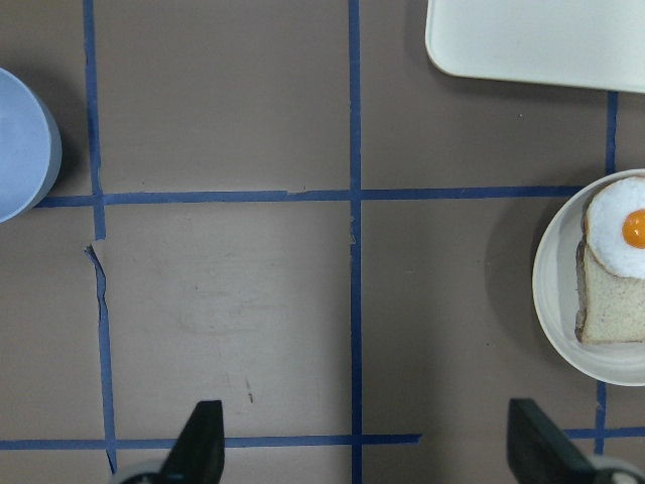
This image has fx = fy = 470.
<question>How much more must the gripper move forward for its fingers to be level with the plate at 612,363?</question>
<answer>about 27.7 centimeters</answer>
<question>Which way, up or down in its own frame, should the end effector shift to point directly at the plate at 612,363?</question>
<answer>down</answer>
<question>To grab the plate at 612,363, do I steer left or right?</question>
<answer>right</answer>
